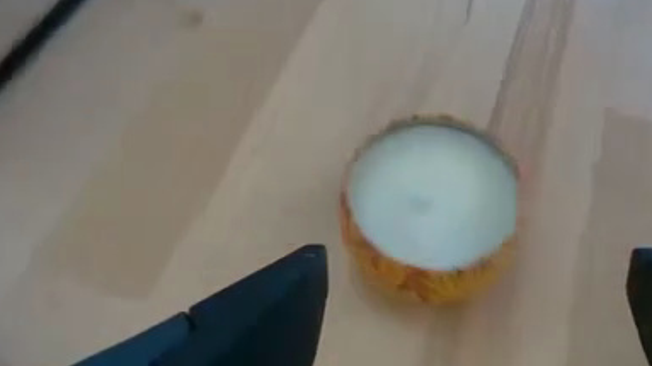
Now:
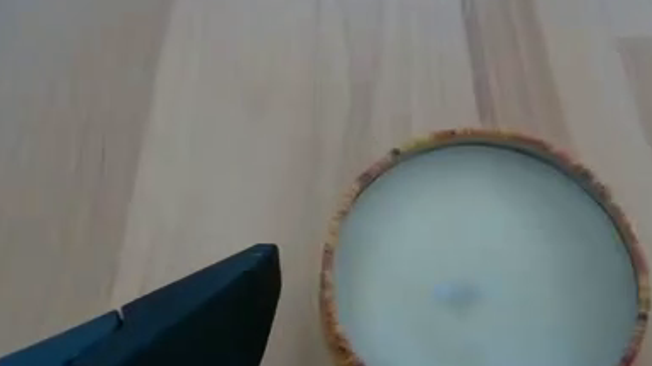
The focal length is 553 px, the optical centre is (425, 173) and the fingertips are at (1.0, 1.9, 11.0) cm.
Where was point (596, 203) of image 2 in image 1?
[515, 181]
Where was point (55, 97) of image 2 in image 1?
[240, 29]
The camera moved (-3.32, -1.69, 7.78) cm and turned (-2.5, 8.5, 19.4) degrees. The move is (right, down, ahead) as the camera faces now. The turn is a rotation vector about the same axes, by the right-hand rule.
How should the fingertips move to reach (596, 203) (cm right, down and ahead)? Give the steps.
In image 1: (515, 181)
Lens distortion: small
With the camera's turn undone = (515, 181) rotated by (2.5, -8.5, -19.4) degrees = (427, 141)
Shift in x = 427 − 596 = -169 px
Pixels from centre = 427 − 425 = 2 px
Depth = (focal length × move right − pixels from centre × move ahead) / shift = (553 × (-3.32) − 2 × 7.78) / (-169) = (-1835.96 − 15.56) / (-169) = -1851.52 / (-169) = 11.0 cm
Right of the camera = (x − centre x) × depth / focal length = (596 − 425) × 11.0 / 553 = 3.4 cm
Down from the camera = (y − centre y) × depth / focal length = (203 − 173) × 11.0 / 553 = 0.6 cm
Offset = (right, down, depth) − fingertips = (3.4, 0.6, 11.0) − (1.0, 1.9, 11.0) = (2.4, -1.3, 0.0) cm
Between the fingers? maybe
